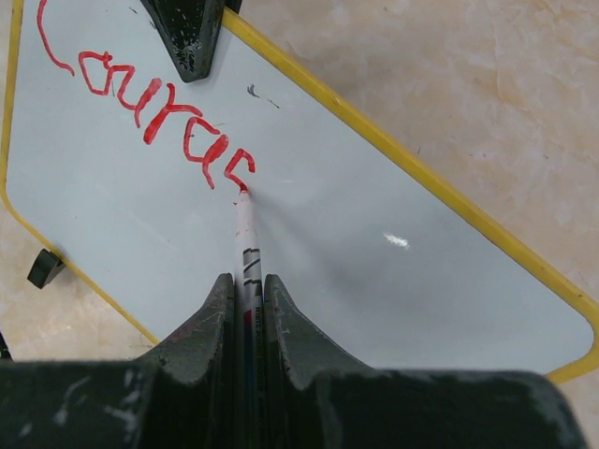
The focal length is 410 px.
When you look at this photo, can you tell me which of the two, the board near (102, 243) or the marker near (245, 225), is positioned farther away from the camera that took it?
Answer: The board
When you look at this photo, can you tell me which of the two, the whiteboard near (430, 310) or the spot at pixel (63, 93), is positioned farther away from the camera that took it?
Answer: The spot at pixel (63, 93)
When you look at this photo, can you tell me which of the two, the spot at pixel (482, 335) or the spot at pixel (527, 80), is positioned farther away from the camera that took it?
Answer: The spot at pixel (527, 80)
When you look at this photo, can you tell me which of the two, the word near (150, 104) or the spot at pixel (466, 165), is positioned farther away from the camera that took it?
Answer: The spot at pixel (466, 165)
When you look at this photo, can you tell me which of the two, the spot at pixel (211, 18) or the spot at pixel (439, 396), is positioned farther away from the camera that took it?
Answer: The spot at pixel (211, 18)
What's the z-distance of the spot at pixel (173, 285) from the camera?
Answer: 9.4 in
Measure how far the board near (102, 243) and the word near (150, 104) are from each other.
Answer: 4.3 in
